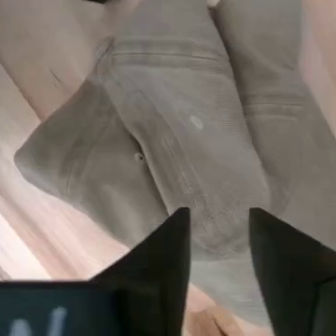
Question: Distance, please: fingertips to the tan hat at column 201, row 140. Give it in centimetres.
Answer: 7.6

